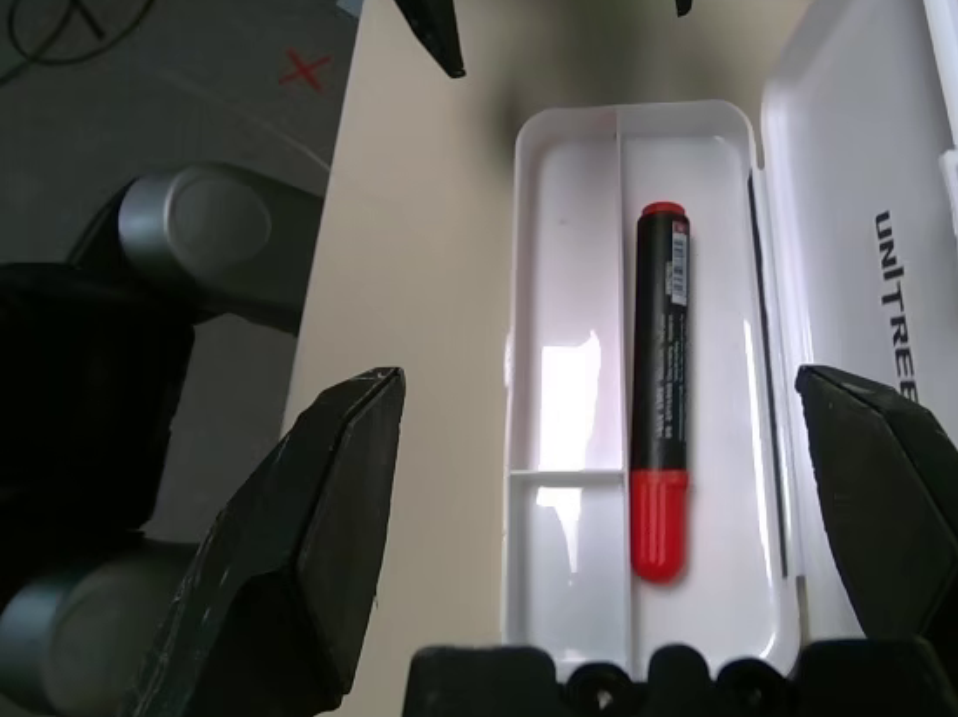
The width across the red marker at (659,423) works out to 1.7 cm.
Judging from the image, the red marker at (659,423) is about 12.4 cm long.
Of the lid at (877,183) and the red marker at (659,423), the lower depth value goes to the lid.
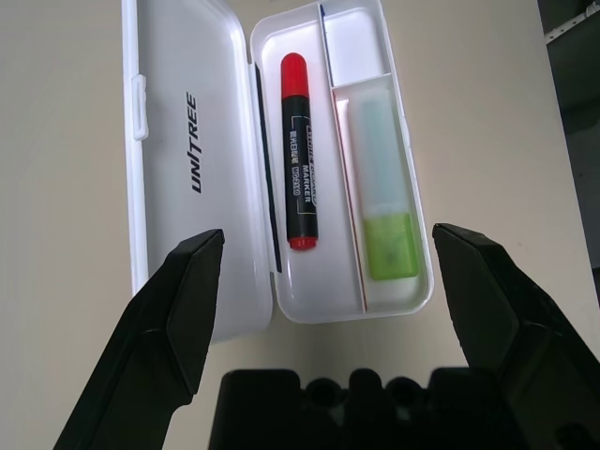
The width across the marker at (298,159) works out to 1.7 cm.
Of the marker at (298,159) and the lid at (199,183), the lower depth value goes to the lid.
